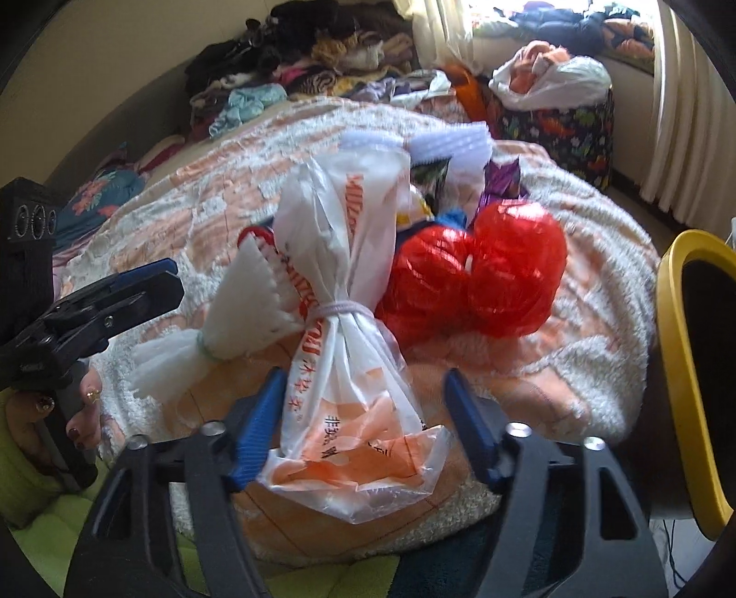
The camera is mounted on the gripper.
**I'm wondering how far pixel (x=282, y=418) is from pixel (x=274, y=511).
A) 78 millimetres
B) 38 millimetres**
A) 78 millimetres

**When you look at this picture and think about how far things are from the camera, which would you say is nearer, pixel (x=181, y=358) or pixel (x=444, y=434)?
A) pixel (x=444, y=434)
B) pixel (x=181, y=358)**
A) pixel (x=444, y=434)

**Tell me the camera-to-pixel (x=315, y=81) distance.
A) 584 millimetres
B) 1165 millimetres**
B) 1165 millimetres

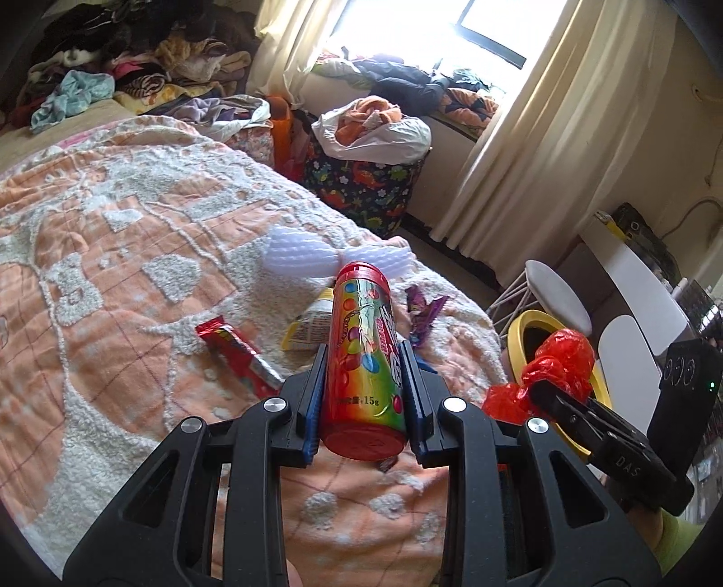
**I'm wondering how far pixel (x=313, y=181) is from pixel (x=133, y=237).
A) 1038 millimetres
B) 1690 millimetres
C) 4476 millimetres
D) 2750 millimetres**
A) 1038 millimetres

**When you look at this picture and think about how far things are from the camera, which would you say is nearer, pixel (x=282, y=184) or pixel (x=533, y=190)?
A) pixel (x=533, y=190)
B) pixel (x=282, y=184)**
B) pixel (x=282, y=184)

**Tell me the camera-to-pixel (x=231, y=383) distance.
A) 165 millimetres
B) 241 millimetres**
A) 165 millimetres

